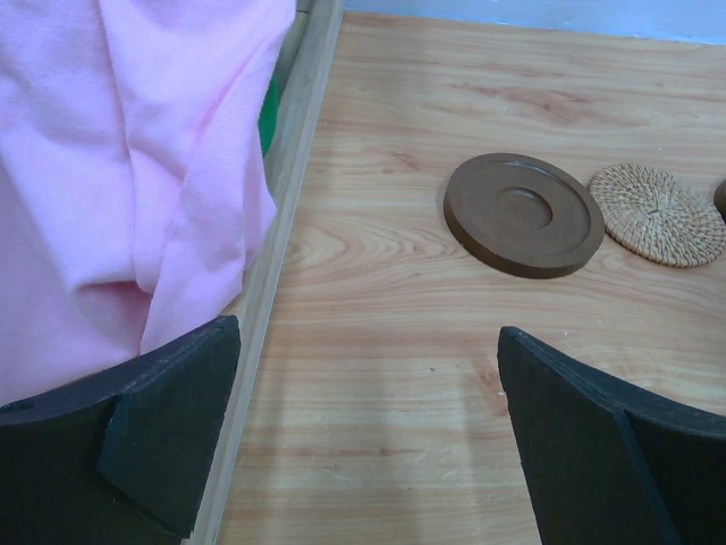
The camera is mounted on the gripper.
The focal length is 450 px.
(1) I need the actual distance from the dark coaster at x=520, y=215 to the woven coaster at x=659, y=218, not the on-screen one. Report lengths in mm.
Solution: 107 mm
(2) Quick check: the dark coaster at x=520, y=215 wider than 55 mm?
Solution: Yep
